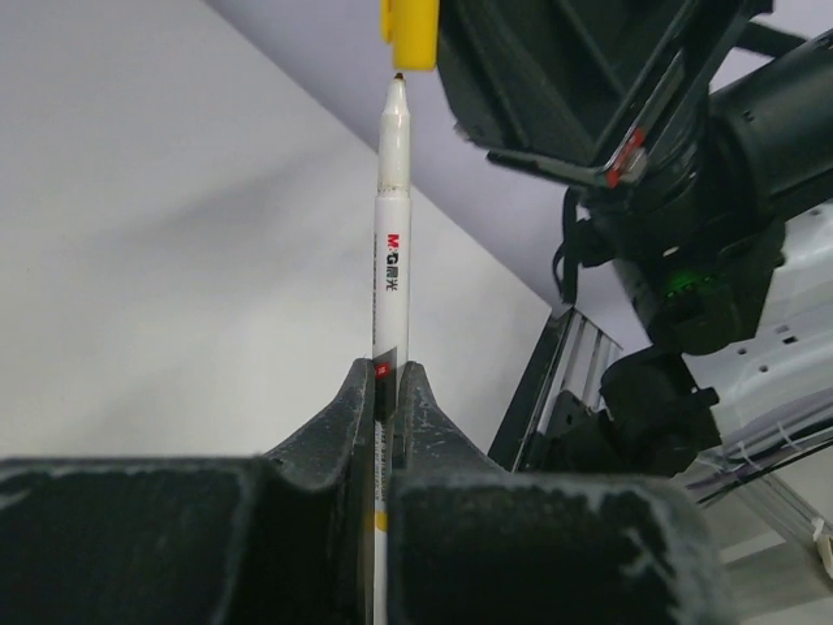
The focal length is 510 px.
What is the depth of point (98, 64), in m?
0.48
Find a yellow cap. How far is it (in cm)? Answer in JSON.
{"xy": [409, 20], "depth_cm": 11.9}
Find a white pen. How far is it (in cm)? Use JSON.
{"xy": [392, 233], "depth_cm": 13.1}
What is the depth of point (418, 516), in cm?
3.5
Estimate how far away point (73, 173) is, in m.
0.38
